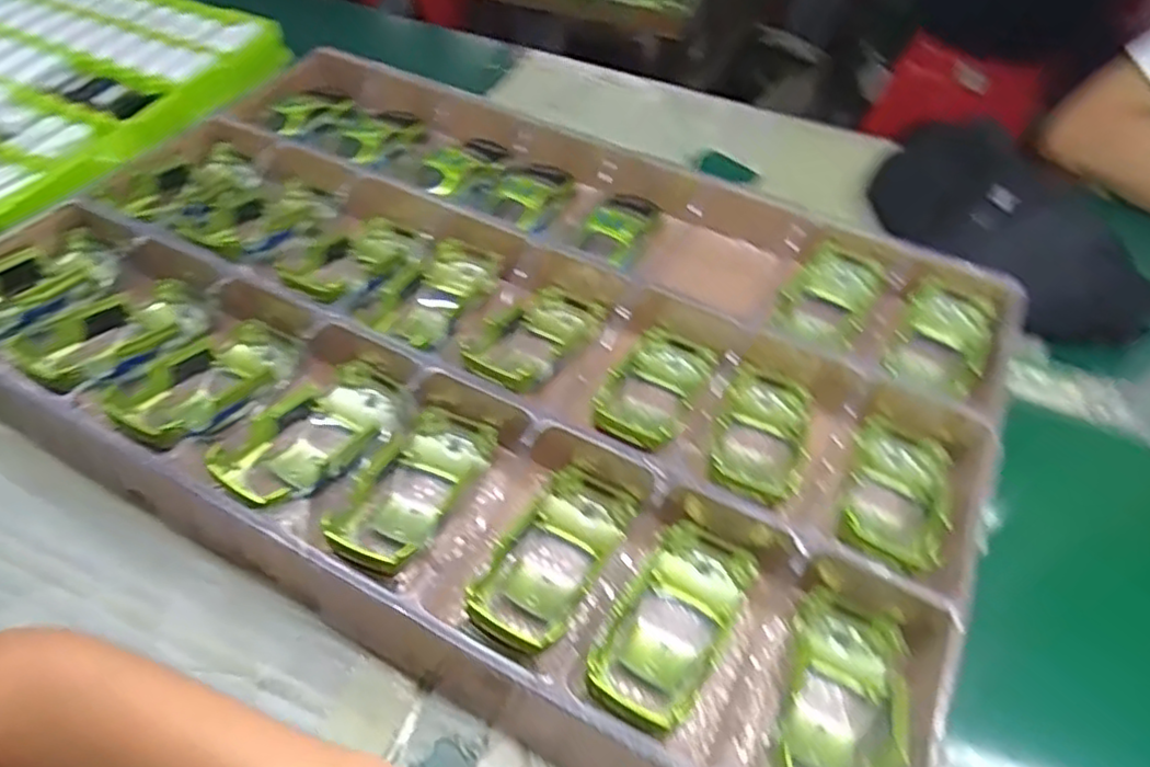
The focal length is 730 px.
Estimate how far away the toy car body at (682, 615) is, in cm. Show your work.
Edges: (716, 539), (621, 717)
True size ≈ 10.7 cm
Size in pixels = √((716 − 621)² + (717 − 539)²) = 202 px
Depth = focal length × true size / size in pixels = 730 × 10.7 / 202 = 38.7 cm
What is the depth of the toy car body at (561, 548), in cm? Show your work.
Edges: (598, 478), (496, 640)
True size ≈ 10.7 cm
Size in pixels = √((598 − 496)² + (640 − 478)²) = 191 px
Depth = focal length × true size / size in pixels = 730 × 10.7 / 191 = 40.9 cm
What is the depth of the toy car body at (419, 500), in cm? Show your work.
Edges: (468, 417), (350, 561)
True size ≈ 11.0 cm
Size in pixels = √((468 − 350)² + (561 − 417)²) = 186 px
Depth = focal length × true size / size in pixels = 730 × 11.0 / 186 = 43.2 cm
